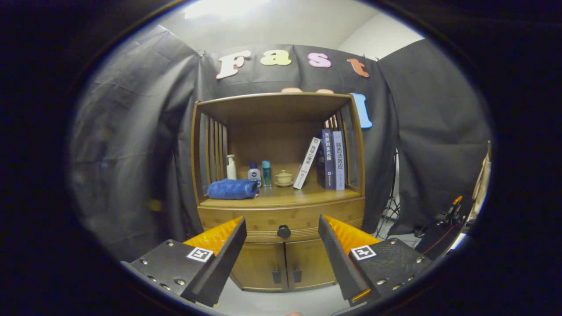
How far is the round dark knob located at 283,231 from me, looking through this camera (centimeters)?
Somewhere near 35.9 cm.
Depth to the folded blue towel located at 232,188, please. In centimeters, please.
Maybe 44.5 cm.
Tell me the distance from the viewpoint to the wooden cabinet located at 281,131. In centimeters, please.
It's about 75.8 cm away.
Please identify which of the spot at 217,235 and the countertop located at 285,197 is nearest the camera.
The spot at 217,235 is nearer.
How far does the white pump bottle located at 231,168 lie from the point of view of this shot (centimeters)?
Estimated at 62.7 cm.
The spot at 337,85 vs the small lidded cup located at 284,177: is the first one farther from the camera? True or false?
True
